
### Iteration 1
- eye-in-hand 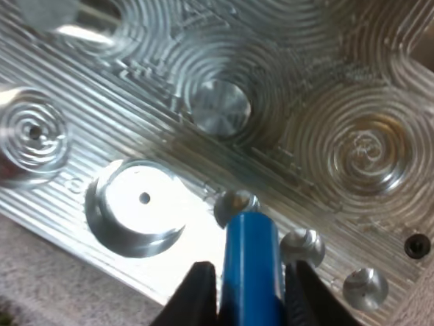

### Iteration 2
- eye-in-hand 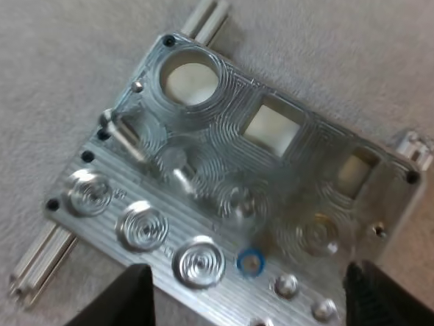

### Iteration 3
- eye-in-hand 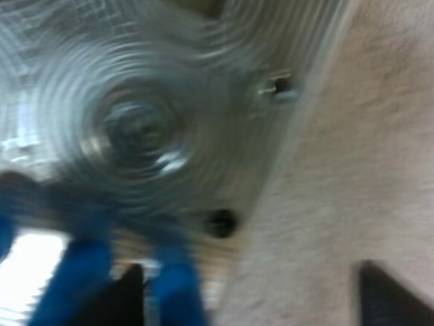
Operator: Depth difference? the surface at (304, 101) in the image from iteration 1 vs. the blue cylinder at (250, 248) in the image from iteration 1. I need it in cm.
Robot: Roughly 5.0 centimeters.
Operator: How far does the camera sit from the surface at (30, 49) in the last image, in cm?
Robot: Roughly 12.6 centimeters.
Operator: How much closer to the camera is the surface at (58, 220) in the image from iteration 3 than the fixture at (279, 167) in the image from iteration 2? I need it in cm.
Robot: 19.9 centimeters.
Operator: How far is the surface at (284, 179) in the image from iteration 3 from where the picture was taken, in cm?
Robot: Roughly 20.7 centimeters.
